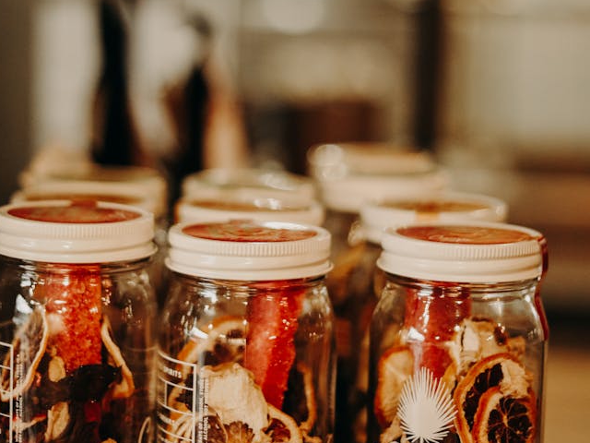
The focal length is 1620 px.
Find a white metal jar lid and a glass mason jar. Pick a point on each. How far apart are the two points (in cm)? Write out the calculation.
White metal jar lid: pixel (465, 252), depth ~ 70.1 cm
Glass mason jar: pixel (70, 364), depth ~ 70.1 cm
Offset in the image plane ~ 17.8 cm
Depth offset = 70.1 - 70.1 = 0.0 cm
Total distance = sqrt(offset in the image plane**2 + depth offset**2) = sqrt(17.8**2 + 0.0**2) = 17.8 cm
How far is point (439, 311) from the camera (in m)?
0.711
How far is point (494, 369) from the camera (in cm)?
69.4
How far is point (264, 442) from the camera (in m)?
0.689
